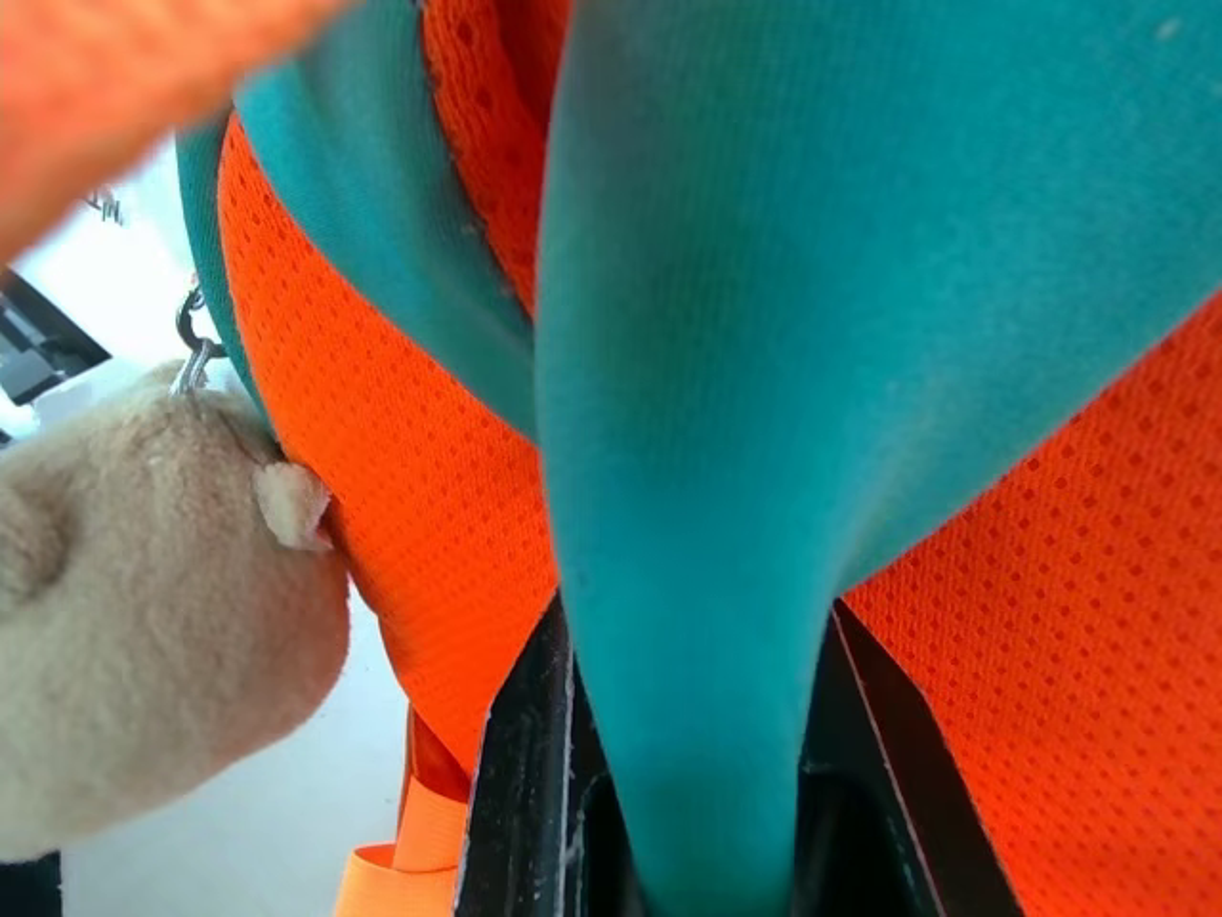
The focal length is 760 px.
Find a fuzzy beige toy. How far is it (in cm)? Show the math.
Location: (176, 587)
Endpoints: (173, 398), (173, 797)
Size in the image = 797 - 398 = 399 px
Actual size ≈ 7.0 cm
Distance from the camera = focal length * actual size / size in the image = 760 * 7.0 / 399 = 13.3 cm
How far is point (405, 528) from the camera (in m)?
0.12
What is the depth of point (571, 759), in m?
0.06
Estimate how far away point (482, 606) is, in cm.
12.7
